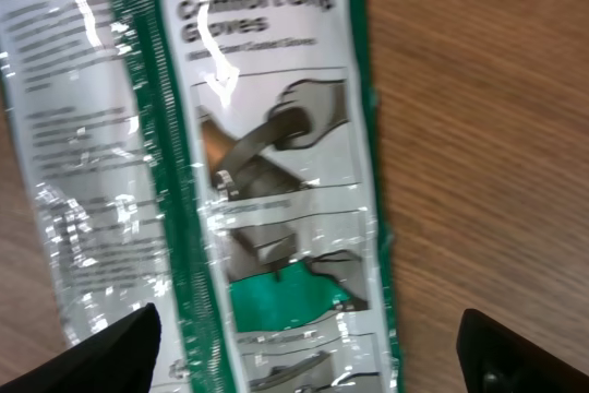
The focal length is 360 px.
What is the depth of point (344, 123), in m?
0.127
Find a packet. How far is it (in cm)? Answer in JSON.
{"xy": [192, 105], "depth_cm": 13.2}
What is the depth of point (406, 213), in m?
0.130
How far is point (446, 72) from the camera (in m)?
0.122
